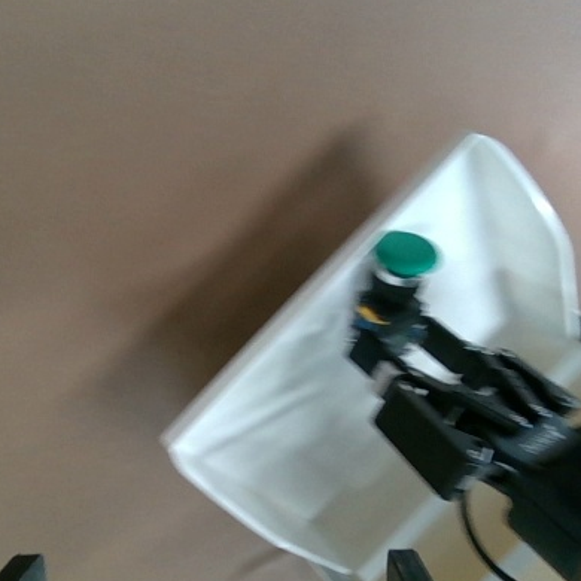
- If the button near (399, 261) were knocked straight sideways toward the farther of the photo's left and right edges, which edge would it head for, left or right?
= left
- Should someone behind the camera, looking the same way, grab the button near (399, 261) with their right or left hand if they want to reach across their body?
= left
